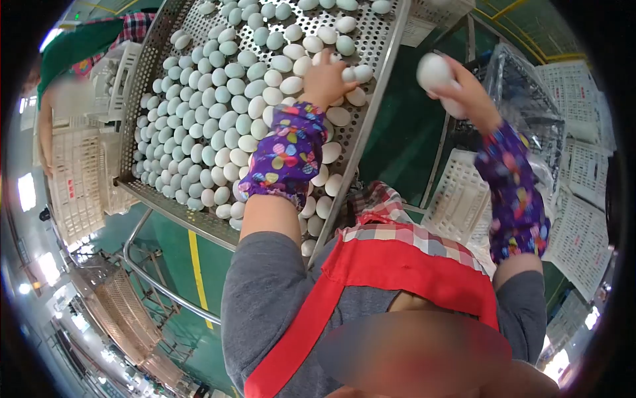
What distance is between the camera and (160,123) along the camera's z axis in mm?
505

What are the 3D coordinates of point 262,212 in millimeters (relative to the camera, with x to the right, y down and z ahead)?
(-68, 14, 269)

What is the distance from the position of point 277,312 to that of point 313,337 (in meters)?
0.040

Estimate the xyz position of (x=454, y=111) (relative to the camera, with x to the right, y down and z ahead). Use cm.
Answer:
(20.8, -13.3, 22.1)

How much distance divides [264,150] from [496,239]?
0.428 metres

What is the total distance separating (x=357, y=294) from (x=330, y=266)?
4.3 centimetres

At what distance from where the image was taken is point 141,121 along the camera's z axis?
507mm

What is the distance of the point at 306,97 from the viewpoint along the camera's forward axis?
351 millimetres

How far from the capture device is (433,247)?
24.2 cm

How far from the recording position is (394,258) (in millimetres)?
224

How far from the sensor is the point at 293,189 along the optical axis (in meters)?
0.326

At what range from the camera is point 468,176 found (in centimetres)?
44.5

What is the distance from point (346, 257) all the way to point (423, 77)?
0.264 m

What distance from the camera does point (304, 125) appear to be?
31.9cm

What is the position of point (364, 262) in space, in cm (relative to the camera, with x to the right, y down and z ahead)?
(6.0, 6.9, 22.3)

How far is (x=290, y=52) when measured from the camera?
412 mm

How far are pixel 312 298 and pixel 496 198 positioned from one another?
0.311 m

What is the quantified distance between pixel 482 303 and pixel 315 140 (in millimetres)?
352
